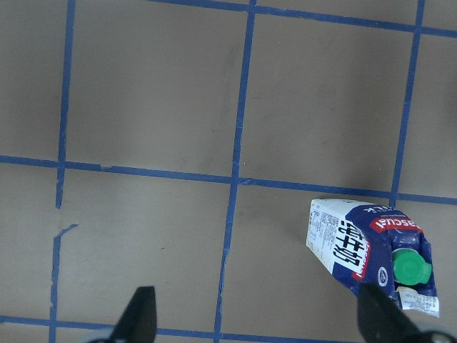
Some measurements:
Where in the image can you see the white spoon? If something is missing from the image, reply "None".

None

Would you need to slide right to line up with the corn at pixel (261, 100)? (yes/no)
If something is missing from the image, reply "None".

None

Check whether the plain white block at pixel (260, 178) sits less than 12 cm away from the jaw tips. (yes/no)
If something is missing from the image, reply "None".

None

